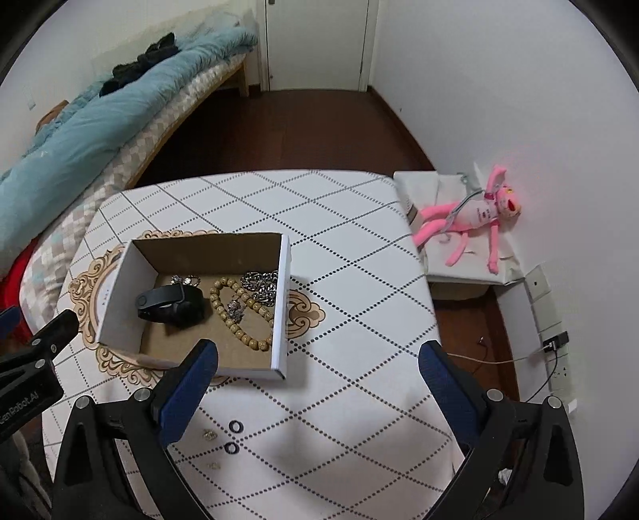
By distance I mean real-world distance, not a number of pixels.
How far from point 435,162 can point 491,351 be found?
2.821ft

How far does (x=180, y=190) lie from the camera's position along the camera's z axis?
0.351m

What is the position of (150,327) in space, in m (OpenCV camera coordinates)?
(-0.194, 0.064, 0.233)

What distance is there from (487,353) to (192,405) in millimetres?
870

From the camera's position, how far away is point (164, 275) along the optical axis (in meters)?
0.265

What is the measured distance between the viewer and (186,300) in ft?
0.701

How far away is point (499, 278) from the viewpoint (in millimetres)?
576

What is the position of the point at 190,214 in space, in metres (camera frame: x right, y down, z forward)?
(-0.189, -0.084, 0.323)

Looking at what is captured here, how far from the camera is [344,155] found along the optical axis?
1153 millimetres

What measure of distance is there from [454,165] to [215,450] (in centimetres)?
112.5

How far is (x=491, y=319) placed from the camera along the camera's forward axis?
67.8 cm

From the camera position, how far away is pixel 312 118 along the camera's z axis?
54.49 inches

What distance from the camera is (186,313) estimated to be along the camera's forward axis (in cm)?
22.7

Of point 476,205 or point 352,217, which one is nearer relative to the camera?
point 352,217

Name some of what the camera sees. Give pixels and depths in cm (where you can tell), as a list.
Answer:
- pink plush toy (475, 216): 60.2 cm
- silver chain (262, 285)
- black wristband (170, 305): 20.7 cm
- wooden bead bracelet (236, 316)
- open cardboard box (120, 296): 19.1 cm

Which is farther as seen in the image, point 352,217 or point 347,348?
point 352,217

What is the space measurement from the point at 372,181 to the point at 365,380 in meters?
0.293

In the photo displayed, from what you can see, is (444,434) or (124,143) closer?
(444,434)
